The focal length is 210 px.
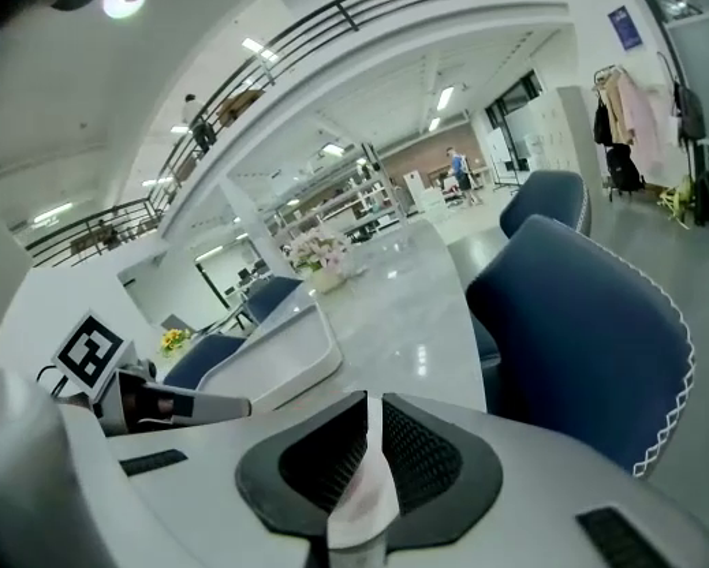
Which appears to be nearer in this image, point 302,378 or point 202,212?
point 302,378

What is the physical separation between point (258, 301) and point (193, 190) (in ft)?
12.01

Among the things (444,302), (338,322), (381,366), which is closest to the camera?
(381,366)

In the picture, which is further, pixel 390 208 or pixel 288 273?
pixel 288 273

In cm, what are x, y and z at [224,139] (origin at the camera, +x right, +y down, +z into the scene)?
(-188.8, -206.7, 241.1)

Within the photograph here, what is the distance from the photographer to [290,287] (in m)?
1.03

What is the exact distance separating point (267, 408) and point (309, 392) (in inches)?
2.79

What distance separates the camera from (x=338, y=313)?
470 millimetres

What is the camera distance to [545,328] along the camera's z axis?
0.18 metres

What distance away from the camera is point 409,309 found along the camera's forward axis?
1.117 feet

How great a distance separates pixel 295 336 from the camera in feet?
1.43

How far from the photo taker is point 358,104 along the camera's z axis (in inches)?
115.10

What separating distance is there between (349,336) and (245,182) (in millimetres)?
4607

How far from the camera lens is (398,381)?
0.724ft

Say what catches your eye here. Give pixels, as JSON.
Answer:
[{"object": "blue chair", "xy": [578, 337]}]

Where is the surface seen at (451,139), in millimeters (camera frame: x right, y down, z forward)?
(2567, -4012, 4669)

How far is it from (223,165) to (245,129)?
69.9 centimetres

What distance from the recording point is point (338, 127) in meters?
3.50
